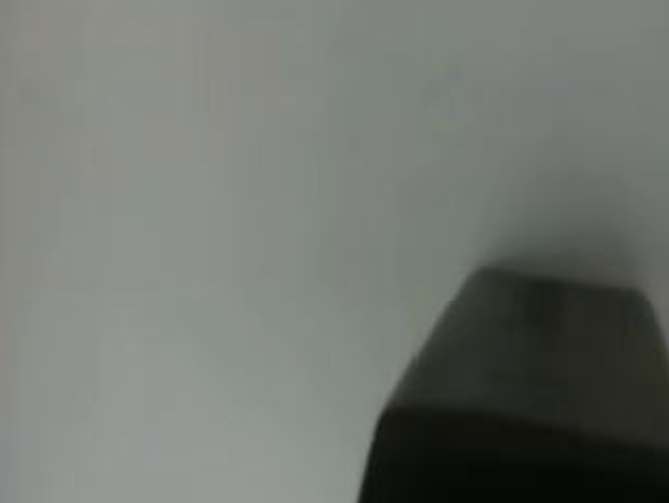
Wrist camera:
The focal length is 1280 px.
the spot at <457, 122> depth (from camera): 8.7 inches.
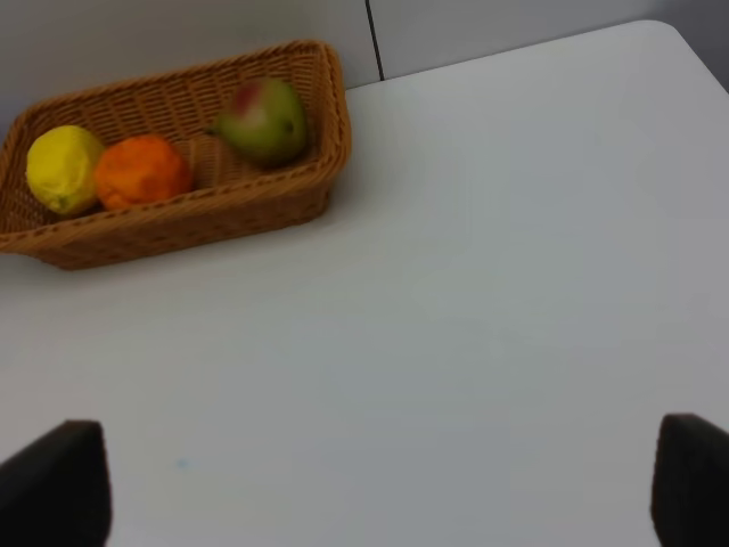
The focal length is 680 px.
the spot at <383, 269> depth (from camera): 19.9 inches.
